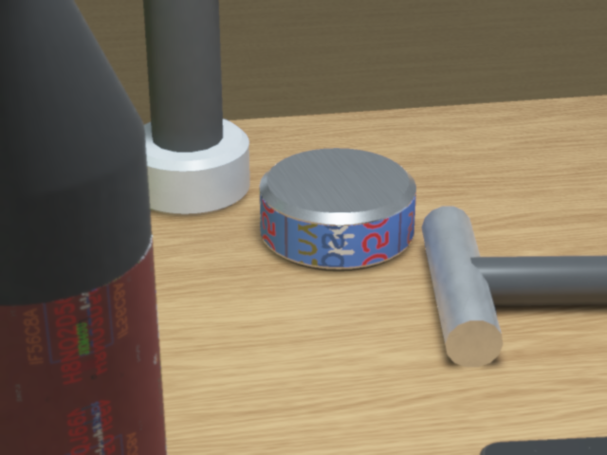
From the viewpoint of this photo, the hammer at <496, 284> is sixty-three centimetres away.
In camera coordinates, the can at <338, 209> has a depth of sixty-six centimetres.
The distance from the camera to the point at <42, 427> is thirty-nine centimetres.
